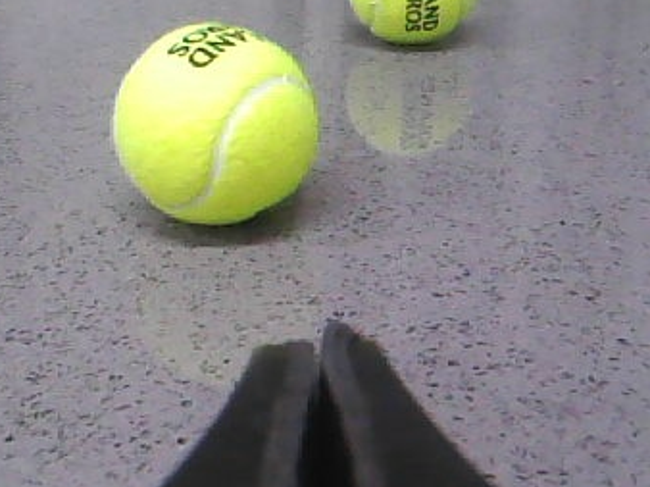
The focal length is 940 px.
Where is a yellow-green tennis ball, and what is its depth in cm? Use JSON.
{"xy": [218, 110], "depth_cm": 29.2}
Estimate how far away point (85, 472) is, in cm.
22.0
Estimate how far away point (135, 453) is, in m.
0.23
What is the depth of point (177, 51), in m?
0.30
